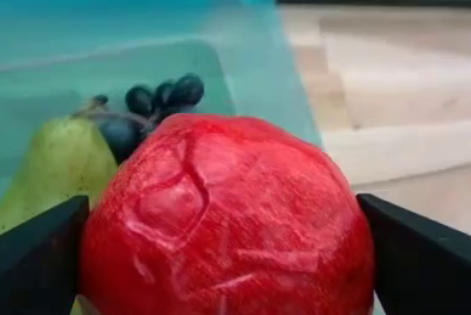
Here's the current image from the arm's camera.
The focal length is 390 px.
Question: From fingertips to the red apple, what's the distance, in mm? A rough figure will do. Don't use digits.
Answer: thirty-two millimetres

